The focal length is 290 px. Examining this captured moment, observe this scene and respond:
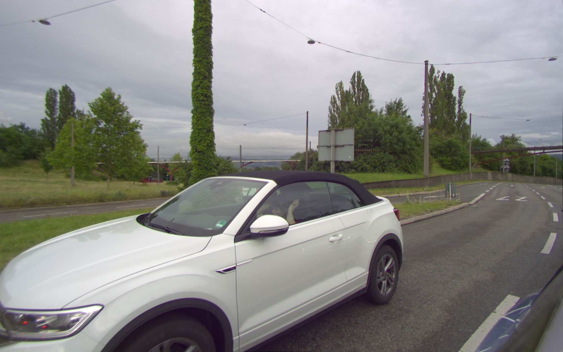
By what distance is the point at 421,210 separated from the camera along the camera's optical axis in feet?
35.6

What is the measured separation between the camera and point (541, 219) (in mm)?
9863

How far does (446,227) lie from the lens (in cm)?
815

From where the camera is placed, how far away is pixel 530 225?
28.8 ft

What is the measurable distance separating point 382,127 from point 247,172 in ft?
105

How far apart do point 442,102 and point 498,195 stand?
54887 millimetres

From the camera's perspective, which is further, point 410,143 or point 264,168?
point 410,143

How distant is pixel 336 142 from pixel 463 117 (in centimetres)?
6519

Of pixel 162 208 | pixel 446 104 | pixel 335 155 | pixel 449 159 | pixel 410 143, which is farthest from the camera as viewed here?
pixel 446 104

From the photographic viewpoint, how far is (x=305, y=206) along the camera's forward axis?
4.07m

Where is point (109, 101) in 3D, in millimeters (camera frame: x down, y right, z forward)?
(-6904, -16903, 29318)

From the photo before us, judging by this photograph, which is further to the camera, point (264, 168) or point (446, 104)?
point (446, 104)

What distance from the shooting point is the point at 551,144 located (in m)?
56.4

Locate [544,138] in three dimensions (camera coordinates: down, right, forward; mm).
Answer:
(-8086, 64463, 70346)

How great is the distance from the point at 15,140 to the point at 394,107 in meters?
96.4

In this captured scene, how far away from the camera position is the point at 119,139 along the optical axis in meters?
28.7

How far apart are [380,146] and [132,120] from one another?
88.5 feet

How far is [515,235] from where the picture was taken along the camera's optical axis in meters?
7.28

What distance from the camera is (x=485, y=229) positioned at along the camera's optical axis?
26.0 ft

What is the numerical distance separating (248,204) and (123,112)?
32.7m

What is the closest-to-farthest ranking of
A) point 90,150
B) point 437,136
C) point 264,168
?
point 264,168
point 90,150
point 437,136

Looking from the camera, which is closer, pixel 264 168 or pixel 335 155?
pixel 264 168

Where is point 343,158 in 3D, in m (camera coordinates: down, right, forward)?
(-0.66, 3.14, 13.97)
